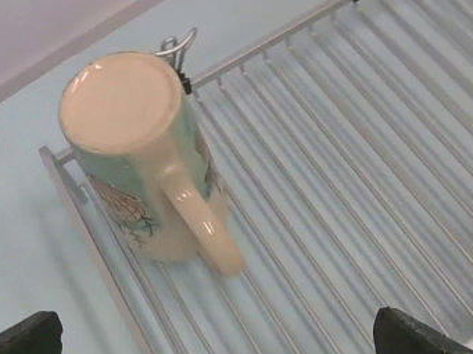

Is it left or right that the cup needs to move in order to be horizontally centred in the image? right
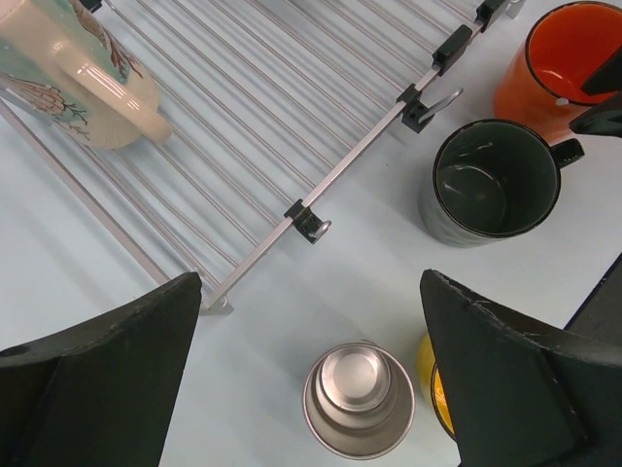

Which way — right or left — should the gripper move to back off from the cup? right
